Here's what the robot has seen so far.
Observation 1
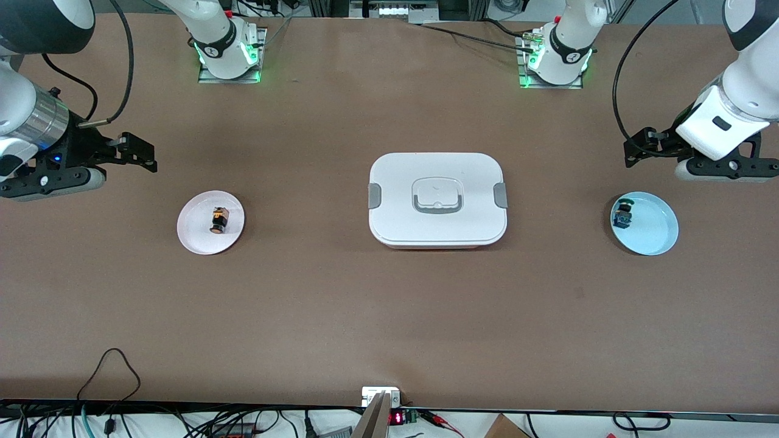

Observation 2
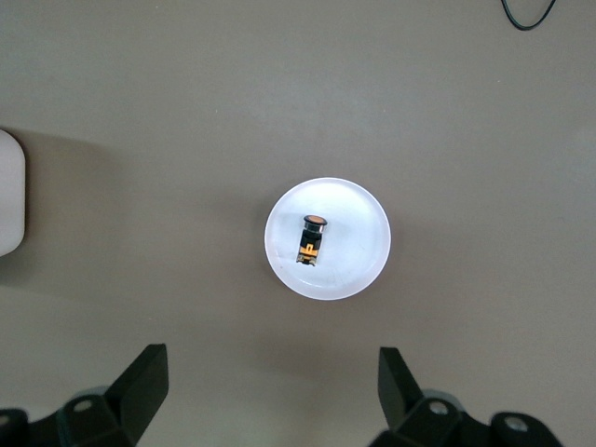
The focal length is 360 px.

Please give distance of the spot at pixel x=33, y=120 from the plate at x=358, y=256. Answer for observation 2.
536 mm

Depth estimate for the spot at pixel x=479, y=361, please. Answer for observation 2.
572 mm

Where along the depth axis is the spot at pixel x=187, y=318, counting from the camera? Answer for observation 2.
587 mm

